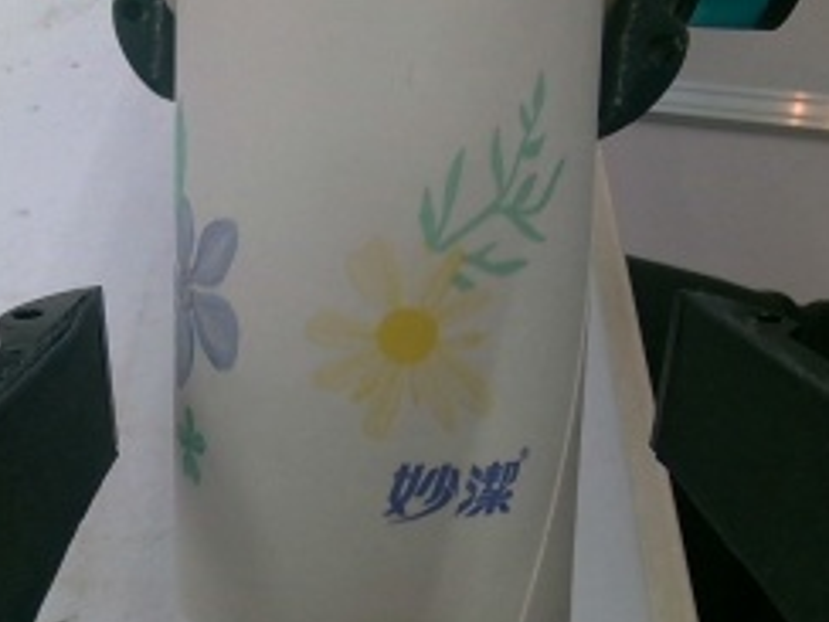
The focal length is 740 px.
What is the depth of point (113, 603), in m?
0.183
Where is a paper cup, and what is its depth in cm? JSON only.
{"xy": [392, 35], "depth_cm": 7.8}
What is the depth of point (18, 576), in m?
0.078
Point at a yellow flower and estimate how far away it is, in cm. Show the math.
Location: (406, 348)
Endpoints: (310, 339), (484, 339)
Span in the image = 484 − 310 = 174 px
Physical span ≈ 1.9 cm
Distance = focal length × physical span ÷ span in the image = 740 × 1.9 ÷ 174 = 8.1 cm
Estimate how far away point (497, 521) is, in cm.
8.3
